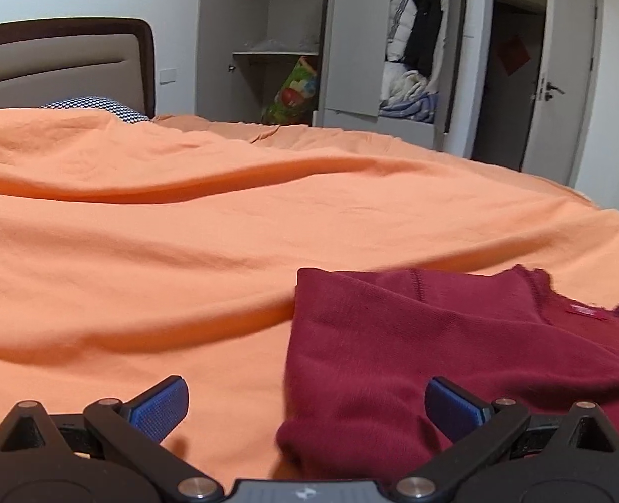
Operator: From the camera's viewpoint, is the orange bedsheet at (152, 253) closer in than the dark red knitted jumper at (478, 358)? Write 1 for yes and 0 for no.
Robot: 0
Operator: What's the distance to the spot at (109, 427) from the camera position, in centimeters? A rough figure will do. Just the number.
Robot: 8
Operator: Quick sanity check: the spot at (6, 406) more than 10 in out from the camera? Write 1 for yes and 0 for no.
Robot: 0
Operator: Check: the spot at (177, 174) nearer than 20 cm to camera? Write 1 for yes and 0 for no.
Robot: 0
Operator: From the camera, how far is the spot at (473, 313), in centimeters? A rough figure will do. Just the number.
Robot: 21
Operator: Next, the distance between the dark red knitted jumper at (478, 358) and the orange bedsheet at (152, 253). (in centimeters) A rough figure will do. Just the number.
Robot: 24
